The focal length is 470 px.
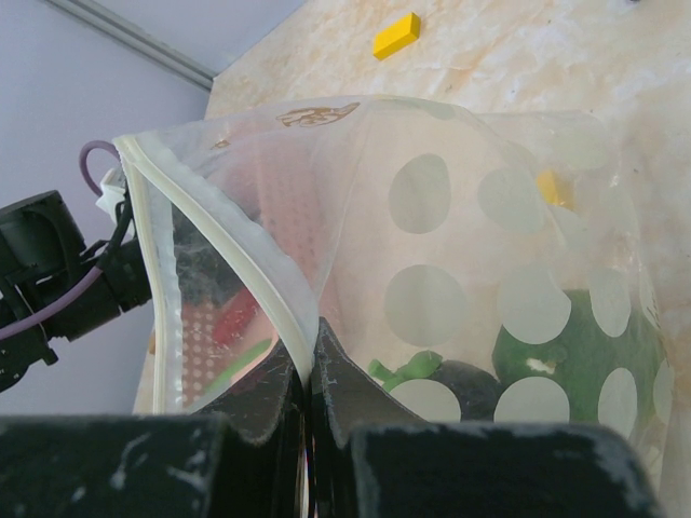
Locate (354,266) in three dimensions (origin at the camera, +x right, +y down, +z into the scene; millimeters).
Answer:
(3, 3, 172)

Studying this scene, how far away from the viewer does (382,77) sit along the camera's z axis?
480 millimetres

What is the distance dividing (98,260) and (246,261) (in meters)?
0.309

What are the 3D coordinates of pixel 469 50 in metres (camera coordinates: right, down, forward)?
(0.104, -0.177, 0.400)

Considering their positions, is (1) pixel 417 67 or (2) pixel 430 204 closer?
(2) pixel 430 204

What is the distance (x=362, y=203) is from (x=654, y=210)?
18.0cm

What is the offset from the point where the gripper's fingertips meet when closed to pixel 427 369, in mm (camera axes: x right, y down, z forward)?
(39, 16, 11)

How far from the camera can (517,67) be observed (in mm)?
357

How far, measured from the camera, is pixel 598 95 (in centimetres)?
30.4

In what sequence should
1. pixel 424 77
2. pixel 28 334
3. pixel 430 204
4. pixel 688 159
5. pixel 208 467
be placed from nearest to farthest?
pixel 208 467
pixel 430 204
pixel 688 159
pixel 28 334
pixel 424 77

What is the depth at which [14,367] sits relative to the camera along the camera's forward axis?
0.342 meters

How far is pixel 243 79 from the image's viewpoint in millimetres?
759

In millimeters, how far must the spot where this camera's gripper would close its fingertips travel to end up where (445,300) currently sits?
53

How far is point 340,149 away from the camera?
0.608 ft

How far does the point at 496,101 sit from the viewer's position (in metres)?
0.363

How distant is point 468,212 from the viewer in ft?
0.609

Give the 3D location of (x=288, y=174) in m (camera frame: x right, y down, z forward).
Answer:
(-0.021, -0.031, 0.170)

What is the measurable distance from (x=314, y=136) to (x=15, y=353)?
31.1cm

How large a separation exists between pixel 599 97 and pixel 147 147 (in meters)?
0.283

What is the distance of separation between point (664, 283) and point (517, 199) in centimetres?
11.6

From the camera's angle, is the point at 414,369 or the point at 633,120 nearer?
the point at 414,369

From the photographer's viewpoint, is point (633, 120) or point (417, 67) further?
point (417, 67)

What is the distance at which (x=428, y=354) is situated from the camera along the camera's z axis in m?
0.162

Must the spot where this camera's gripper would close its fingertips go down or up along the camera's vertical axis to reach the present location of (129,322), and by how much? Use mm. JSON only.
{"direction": "down", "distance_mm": 86}

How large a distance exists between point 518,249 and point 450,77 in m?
0.270

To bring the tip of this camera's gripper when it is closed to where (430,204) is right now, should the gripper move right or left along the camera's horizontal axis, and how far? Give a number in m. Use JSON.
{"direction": "right", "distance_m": 0.044}

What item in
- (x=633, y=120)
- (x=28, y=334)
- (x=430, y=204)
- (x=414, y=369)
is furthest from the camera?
(x=28, y=334)
